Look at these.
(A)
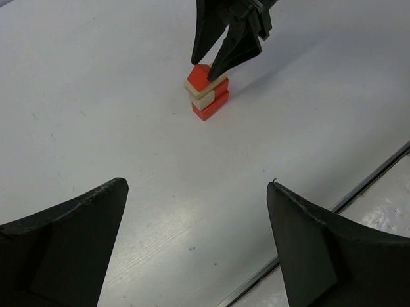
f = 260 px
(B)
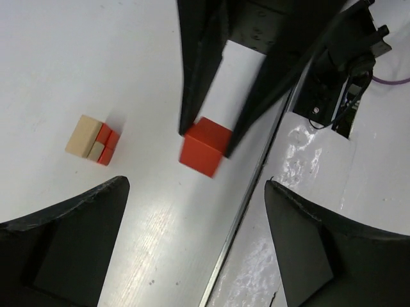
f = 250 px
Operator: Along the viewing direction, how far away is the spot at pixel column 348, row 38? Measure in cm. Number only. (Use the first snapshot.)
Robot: 48.6
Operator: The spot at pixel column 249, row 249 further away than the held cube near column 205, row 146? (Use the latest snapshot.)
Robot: yes
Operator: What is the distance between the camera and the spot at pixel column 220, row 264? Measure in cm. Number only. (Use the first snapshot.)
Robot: 37.5
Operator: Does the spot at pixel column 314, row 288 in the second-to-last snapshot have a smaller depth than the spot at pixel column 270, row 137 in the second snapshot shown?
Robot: yes
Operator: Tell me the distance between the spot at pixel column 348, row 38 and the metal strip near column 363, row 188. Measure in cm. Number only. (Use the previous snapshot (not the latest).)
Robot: 28.6
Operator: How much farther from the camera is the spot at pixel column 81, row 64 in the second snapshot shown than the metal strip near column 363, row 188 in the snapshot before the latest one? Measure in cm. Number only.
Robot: 6.4
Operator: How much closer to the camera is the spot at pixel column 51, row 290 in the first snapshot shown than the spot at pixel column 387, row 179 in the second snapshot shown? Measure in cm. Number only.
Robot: 37.4
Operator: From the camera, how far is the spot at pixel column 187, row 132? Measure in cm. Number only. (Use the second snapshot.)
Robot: 17.8
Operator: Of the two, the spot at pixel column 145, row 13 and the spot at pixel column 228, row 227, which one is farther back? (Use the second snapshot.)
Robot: spot at pixel column 145, row 13
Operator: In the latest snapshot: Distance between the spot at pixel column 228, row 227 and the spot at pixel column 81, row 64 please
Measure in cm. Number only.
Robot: 40.0
